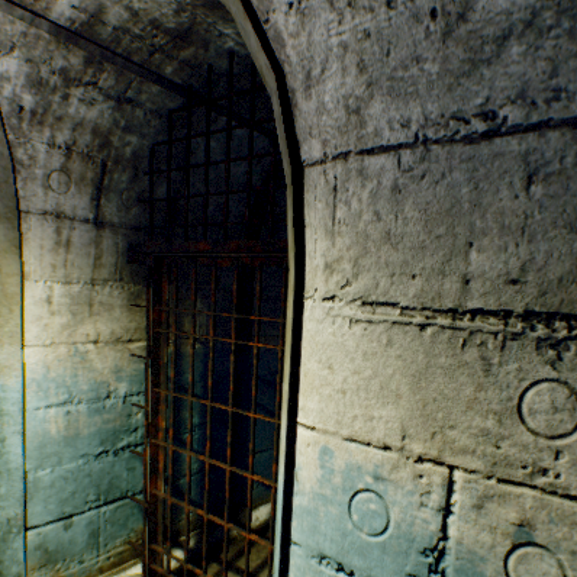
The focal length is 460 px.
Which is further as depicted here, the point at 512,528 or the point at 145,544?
the point at 145,544

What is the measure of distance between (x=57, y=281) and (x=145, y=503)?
4.58 feet

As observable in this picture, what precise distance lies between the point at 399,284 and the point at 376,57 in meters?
0.48

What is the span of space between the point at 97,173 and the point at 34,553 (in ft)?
6.78

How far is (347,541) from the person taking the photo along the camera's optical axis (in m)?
1.07

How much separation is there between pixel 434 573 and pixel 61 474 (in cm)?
230

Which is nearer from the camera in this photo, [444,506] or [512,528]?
[512,528]

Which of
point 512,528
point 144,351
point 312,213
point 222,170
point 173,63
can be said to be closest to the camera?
point 512,528

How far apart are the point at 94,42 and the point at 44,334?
1388 millimetres

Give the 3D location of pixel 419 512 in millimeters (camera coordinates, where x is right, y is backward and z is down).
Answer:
(294, -957, 503)

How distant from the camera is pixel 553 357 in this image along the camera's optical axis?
2.68ft

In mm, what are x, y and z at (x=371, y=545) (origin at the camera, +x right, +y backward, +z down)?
(200, -1026, 620)

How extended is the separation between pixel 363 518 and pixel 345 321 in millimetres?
480

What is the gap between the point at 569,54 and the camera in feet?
2.68

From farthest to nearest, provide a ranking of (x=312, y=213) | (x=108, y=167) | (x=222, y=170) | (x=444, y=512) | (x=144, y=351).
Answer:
(x=222, y=170) > (x=144, y=351) > (x=108, y=167) > (x=312, y=213) > (x=444, y=512)

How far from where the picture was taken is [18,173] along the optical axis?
7.90 ft

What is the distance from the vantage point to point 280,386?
206 cm

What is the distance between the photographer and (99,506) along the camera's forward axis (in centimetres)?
272

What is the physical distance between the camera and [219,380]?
3440 millimetres

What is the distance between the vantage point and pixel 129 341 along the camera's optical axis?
288cm

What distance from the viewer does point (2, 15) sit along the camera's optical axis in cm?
204

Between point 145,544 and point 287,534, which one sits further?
point 145,544

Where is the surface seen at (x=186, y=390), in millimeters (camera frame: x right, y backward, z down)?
(-697, -3206, 726)
